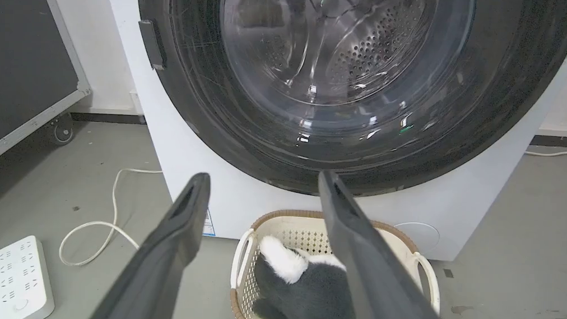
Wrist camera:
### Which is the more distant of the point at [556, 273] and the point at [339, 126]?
The point at [556, 273].

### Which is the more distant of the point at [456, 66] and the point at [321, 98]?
The point at [321, 98].

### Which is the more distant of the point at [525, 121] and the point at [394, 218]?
The point at [394, 218].

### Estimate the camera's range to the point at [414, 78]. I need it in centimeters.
Approximately 39.7 cm.

